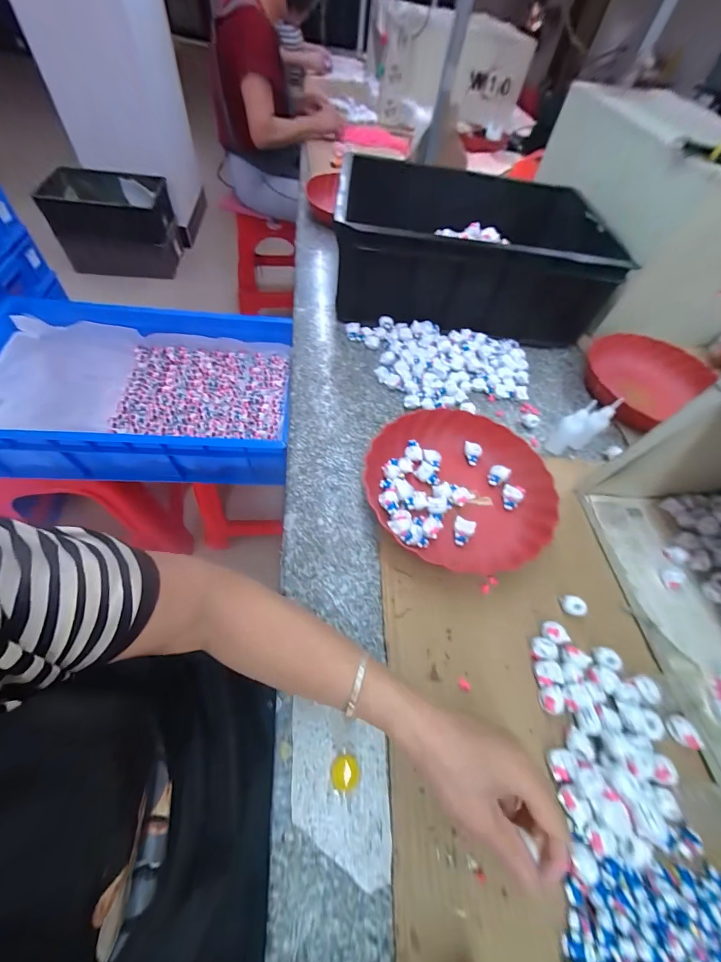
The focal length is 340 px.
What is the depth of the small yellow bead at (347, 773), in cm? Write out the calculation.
Edge pixels: (345, 753), (345, 793)
Actual span: about 3.6 cm
Span in pixels = 793 - 753 = 40 px
Distance = focal length * actual span / span in pixels = 340 * 3.6 / 40 = 30.6 cm
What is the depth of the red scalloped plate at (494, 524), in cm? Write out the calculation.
Edge pixels: (364, 490), (557, 491)
Actual span: about 26.0 cm
Span in pixels = sqrt((557 - 364)^2 + (491 - 490)^2) = 193 px
Distance = focal length * actual span / span in pixels = 340 * 26.0 / 193 = 45.8 cm
